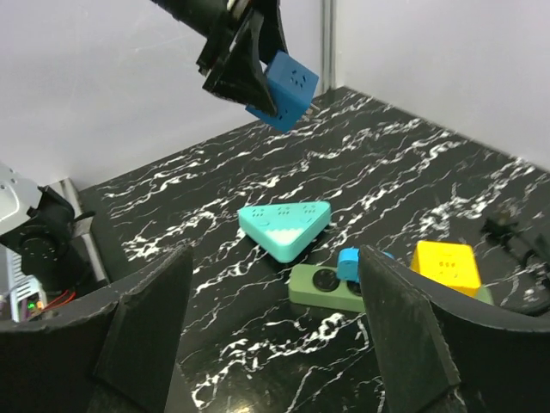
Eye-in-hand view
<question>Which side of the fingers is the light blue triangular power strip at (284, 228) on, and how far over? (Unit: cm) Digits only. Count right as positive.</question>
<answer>+1.1</answer>
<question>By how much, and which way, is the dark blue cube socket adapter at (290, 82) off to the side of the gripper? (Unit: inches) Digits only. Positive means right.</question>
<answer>+0.7</answer>
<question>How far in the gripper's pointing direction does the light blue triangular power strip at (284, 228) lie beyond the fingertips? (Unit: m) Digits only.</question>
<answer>0.222</answer>
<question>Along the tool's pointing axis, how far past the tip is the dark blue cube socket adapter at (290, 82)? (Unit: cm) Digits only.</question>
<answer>27.1</answer>
